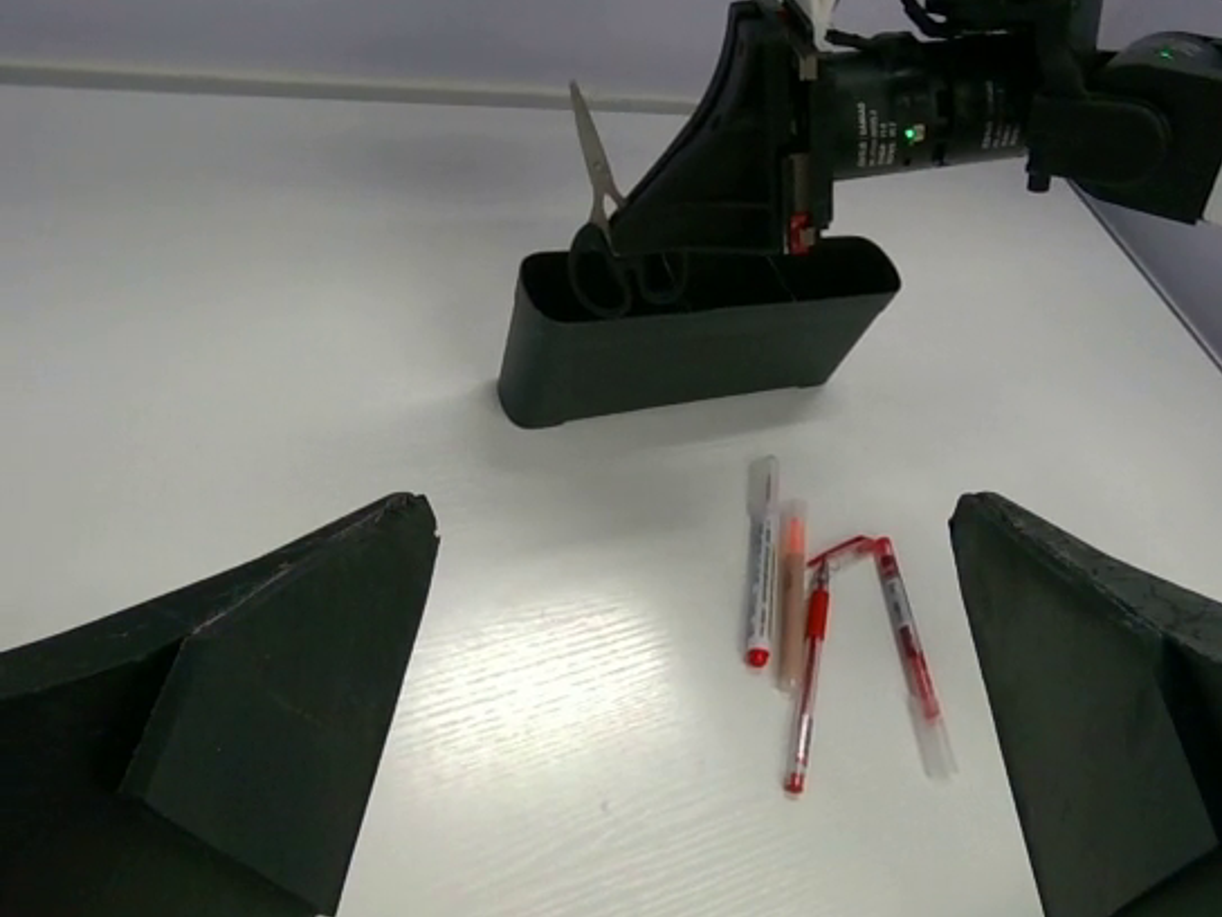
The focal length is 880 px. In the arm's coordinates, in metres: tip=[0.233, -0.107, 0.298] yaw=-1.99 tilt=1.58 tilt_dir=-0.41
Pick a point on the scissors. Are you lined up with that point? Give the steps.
Scissors: at (607, 282)
Where the gripper would land, going straight down: (481, 879)
Gap right in the picture ≈ 0.010 m
Gap up in the picture ≈ 0.276 m
Picture right, in the arm's axes = (cos(yaw), sin(yaw)) = (cos(-1.99), sin(-1.99)) = (-0.407, -0.913)
Picture up, in the arm's axes = (-sin(yaw), cos(yaw)) = (0.913, -0.407)
Move = gap right × picture right + gap up × picture up = 0.010 × (-0.407, -0.913) + 0.276 × (0.913, -0.407) = (0.248, -0.121) m
Goal = tip + move = (0.233, -0.107) + (0.248, -0.121) = (0.481, -0.228) m
Distance to move = √(0.248² + (-0.121)²) = 0.276 m
Lined up (within 0.02 m)? 0.276 ≥ 0.02, so no
